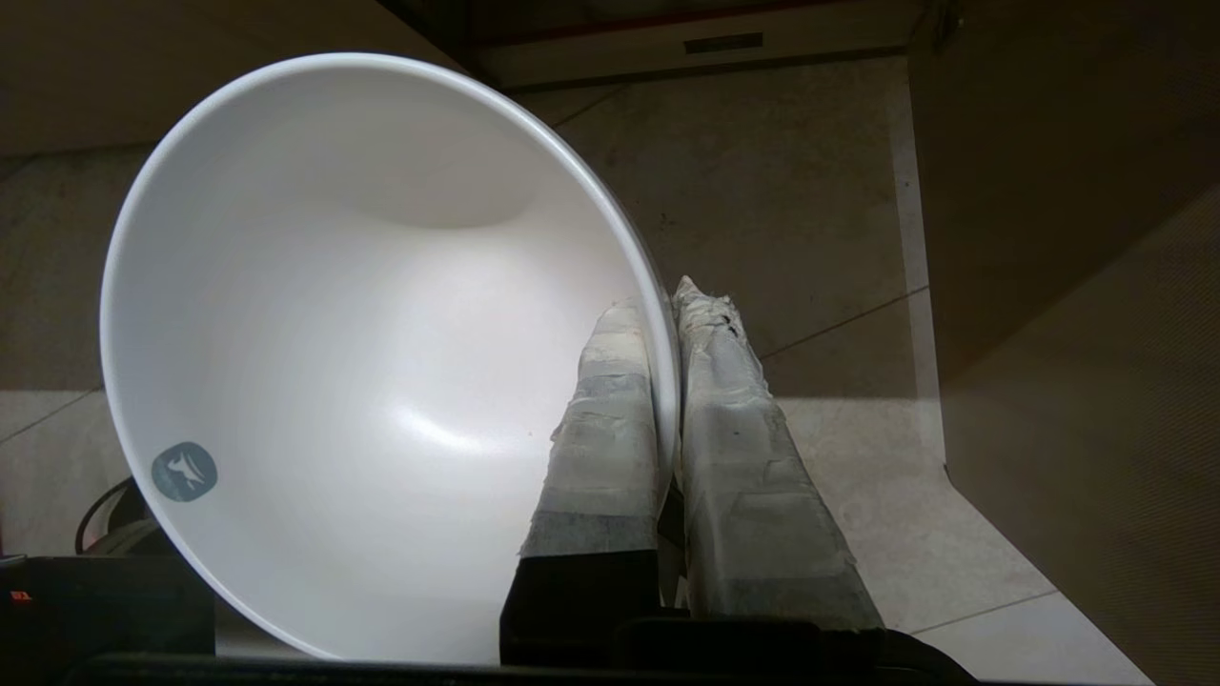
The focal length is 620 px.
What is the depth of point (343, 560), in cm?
14.7
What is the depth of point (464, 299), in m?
0.164
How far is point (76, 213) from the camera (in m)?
0.845
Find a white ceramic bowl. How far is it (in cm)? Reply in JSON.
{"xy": [375, 258], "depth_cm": 15.7}
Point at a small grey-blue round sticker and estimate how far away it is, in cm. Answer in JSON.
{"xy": [193, 468], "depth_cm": 13.4}
